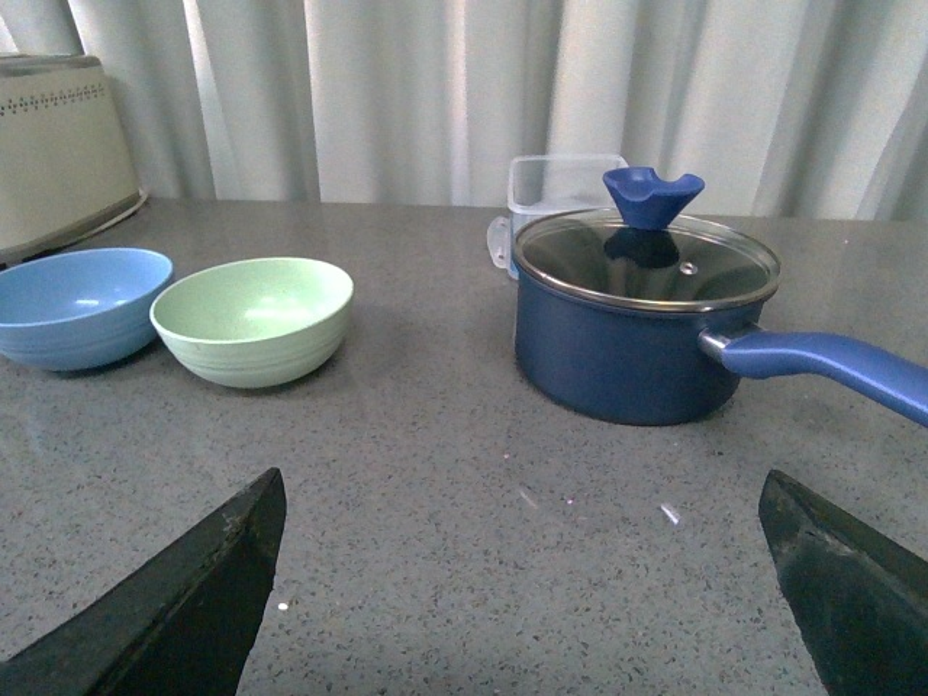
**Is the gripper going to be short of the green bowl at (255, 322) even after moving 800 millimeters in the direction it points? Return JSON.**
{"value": false}

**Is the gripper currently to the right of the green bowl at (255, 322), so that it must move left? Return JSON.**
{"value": true}

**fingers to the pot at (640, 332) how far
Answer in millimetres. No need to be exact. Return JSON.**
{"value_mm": 244}

